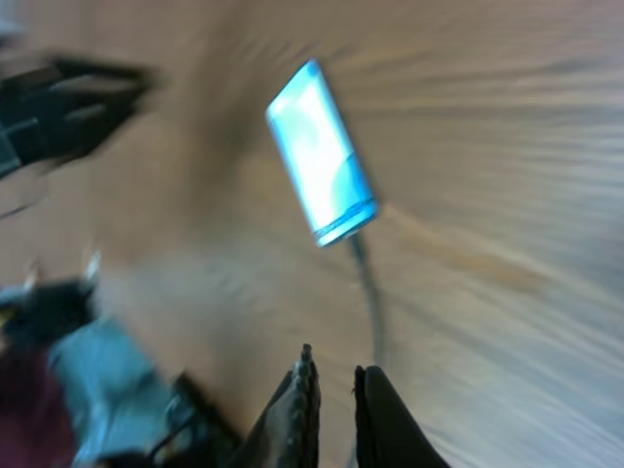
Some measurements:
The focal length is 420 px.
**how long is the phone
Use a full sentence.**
The maximum extent of the phone is roughly 15.9 centimeters.

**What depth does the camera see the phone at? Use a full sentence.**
From the look of it, the phone is 38.3 centimeters from the camera.

